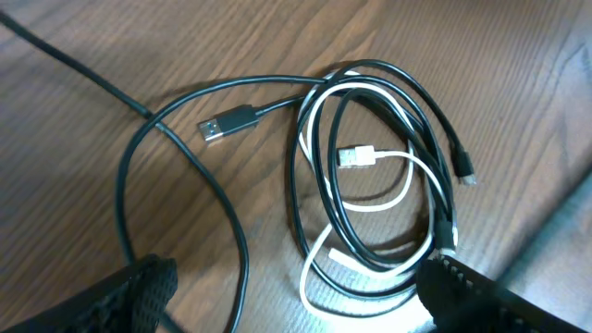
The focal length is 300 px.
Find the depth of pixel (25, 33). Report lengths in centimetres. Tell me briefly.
Looks like 21.0 centimetres.

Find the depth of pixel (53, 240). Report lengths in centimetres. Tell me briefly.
Looks like 18.4 centimetres.

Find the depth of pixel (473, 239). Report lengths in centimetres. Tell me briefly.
Looks like 22.7 centimetres.

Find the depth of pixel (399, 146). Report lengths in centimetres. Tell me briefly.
Looks like 23.5 centimetres.

